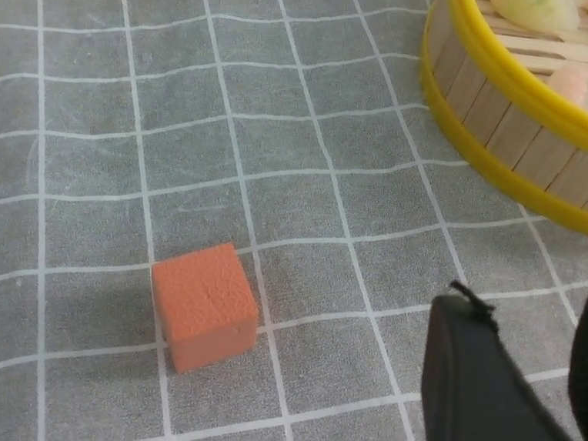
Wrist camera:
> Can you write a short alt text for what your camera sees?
A small block and a yellow-rimmed round basket sit on a grey cloth with a white grid pattern, with black gripper fingers at the lower right.
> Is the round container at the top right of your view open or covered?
Open
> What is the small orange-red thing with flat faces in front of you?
A cube-shaped block
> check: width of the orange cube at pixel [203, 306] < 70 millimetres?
Yep
